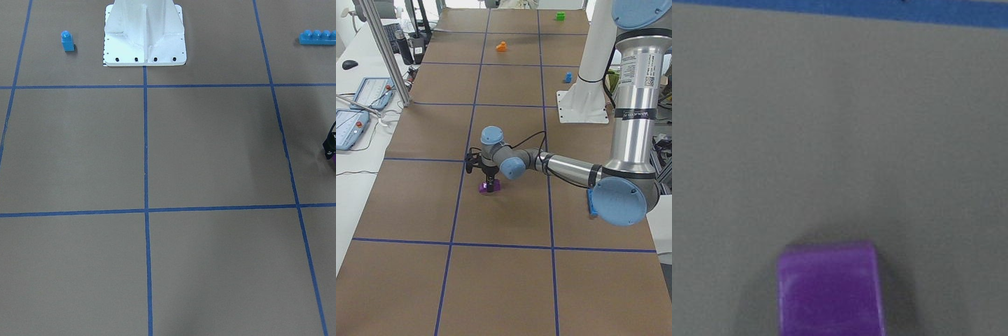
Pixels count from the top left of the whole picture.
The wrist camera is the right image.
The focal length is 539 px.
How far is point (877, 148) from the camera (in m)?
0.188
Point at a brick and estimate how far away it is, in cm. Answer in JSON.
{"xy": [831, 317], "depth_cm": 15.1}
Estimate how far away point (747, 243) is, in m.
0.184
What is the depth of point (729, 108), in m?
0.190
